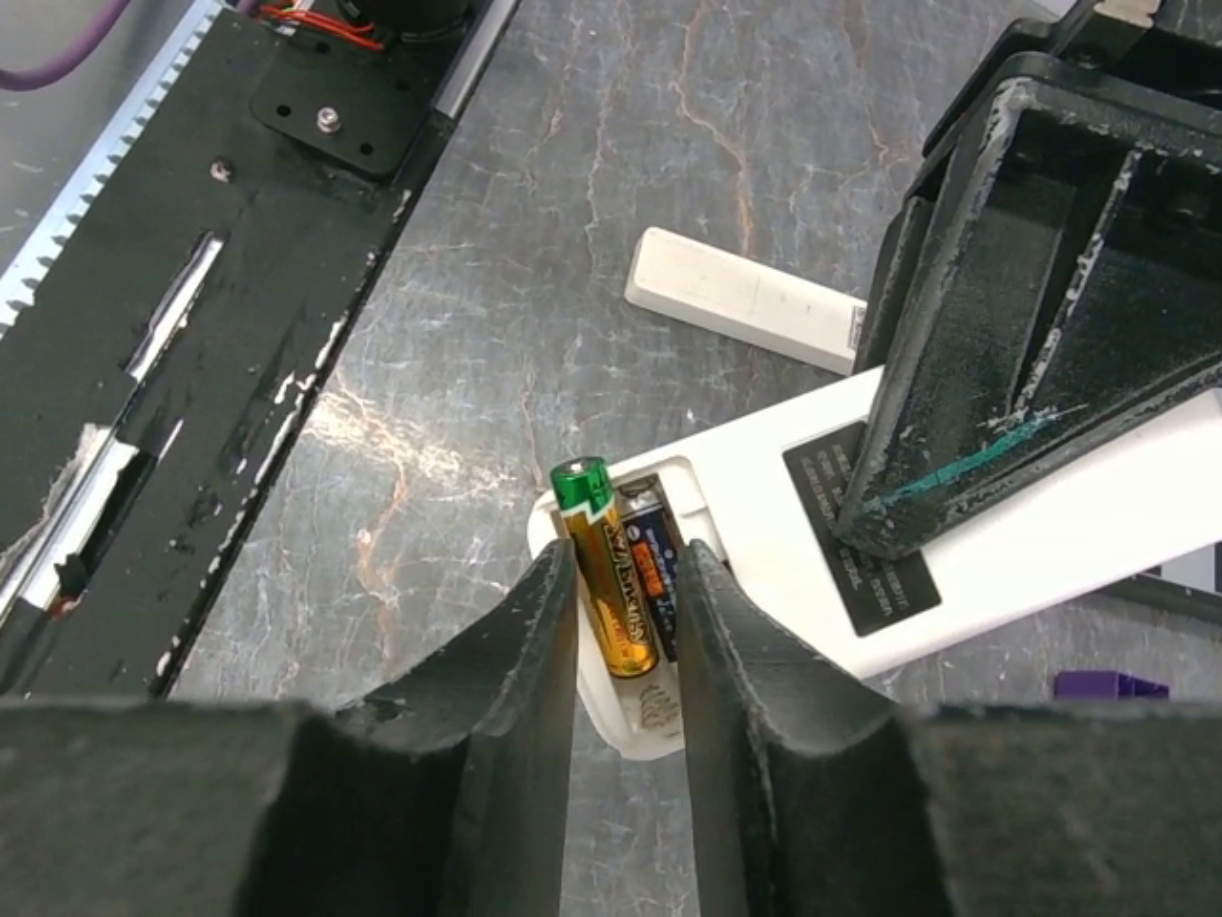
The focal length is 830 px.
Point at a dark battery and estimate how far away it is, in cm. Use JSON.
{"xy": [642, 505], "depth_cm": 15.5}
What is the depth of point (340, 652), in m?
0.338
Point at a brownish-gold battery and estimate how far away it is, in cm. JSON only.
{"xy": [581, 482], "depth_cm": 14.6}
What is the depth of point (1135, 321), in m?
0.143
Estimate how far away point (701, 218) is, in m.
0.435
